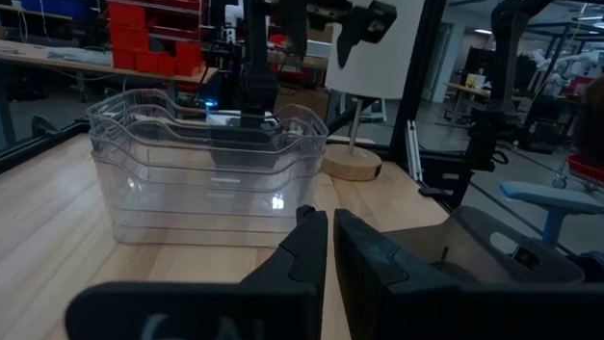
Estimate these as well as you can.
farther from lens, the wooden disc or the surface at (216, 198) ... The wooden disc.
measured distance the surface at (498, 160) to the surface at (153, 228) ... 82.8 centimeters.
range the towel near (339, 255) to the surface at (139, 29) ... No towel in this image.
